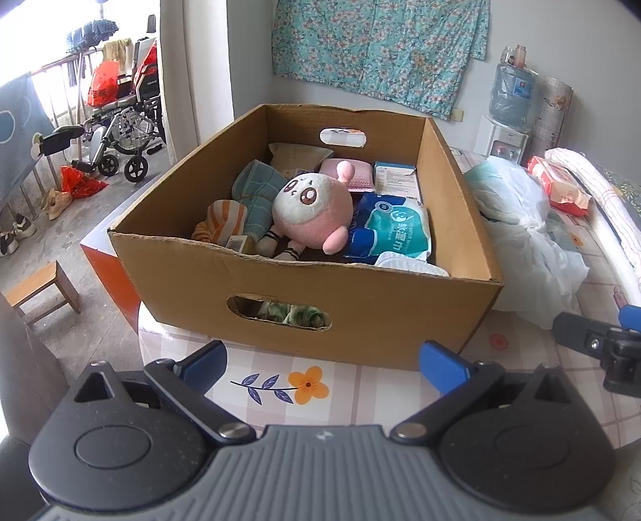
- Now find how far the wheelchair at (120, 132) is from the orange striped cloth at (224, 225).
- 165.5 centimetres
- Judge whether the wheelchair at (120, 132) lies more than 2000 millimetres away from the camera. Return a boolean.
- False
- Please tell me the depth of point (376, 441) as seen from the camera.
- 5.6 centimetres
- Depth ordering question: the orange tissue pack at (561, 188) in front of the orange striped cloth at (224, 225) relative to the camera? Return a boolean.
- False
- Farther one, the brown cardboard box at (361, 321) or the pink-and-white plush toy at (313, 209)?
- The pink-and-white plush toy
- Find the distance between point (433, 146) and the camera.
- 35.7 centimetres
